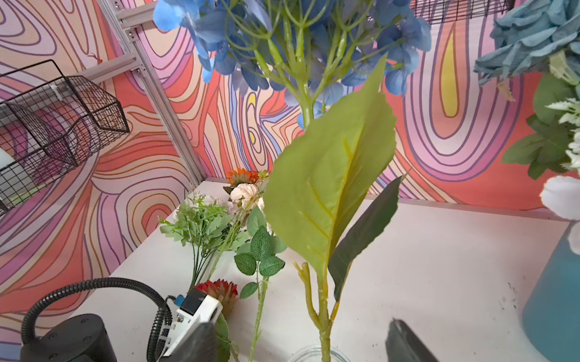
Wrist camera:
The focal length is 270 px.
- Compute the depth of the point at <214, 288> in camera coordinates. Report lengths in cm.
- About 48.6cm
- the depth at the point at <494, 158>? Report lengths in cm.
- About 49.5cm
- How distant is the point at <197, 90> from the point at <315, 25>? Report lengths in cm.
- About 66.4cm
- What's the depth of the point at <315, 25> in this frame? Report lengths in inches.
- About 6.1in
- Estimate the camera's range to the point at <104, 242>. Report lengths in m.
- About 0.720m
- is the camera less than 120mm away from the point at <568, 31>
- No
